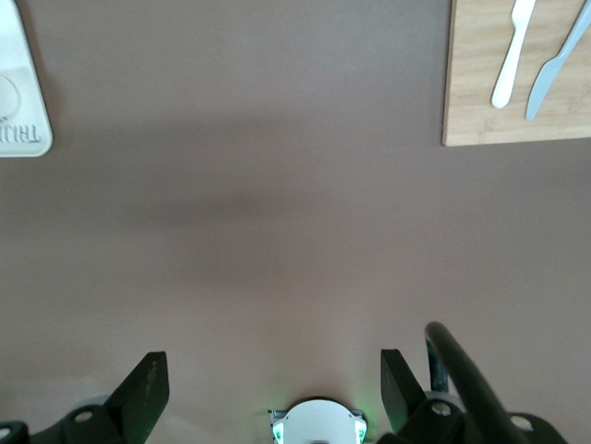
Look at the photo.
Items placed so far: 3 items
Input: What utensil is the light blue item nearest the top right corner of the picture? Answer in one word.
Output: Knife
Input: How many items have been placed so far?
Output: 3 items
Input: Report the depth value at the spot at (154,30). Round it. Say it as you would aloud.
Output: Forty-seven centimetres
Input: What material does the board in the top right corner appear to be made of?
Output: Light wood or bamboo
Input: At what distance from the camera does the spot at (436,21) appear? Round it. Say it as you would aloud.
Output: Forty-six centimetres
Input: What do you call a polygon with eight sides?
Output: An octagon
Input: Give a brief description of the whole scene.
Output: A plain greyish-brown surface fills most of the view, with a pale board holding two utensils at the top right and part of a white object with rounded corners at the top left. Black gripper parts reach in from the bottom edge, and a white rounded device with greenish lights sits between them.
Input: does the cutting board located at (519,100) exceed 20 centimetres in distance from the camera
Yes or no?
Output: Yes
